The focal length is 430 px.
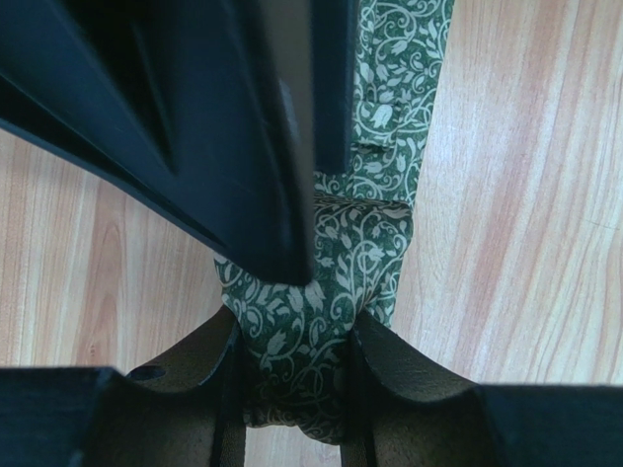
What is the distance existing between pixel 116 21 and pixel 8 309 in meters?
0.153

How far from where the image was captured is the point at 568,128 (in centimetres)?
14.6

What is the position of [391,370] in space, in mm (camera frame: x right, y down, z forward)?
(14, 24, 76)

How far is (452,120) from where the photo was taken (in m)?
0.148

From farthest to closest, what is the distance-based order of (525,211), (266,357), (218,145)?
(525,211) > (266,357) > (218,145)

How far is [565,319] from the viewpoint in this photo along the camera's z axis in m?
0.151

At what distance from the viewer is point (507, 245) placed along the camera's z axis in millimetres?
150

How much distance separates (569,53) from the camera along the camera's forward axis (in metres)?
0.144

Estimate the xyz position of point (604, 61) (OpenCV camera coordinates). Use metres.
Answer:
(0.097, -0.057, 0.143)

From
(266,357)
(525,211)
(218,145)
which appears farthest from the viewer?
(525,211)

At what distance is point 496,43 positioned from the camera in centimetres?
14.5

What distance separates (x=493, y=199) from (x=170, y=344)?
13.0cm

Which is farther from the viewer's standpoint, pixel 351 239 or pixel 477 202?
pixel 477 202

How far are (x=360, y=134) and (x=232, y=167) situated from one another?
0.059m

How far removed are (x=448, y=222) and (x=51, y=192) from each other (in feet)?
0.488

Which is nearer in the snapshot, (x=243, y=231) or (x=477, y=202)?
(x=243, y=231)

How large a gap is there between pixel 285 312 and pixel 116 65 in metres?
0.061

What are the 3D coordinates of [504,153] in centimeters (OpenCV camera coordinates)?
(6.6, -2.7, 14.8)

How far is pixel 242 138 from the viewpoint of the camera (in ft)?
0.203

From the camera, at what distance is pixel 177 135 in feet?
0.217

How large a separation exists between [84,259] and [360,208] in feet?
0.379

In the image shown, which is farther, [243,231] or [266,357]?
[266,357]

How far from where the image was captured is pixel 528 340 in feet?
0.500
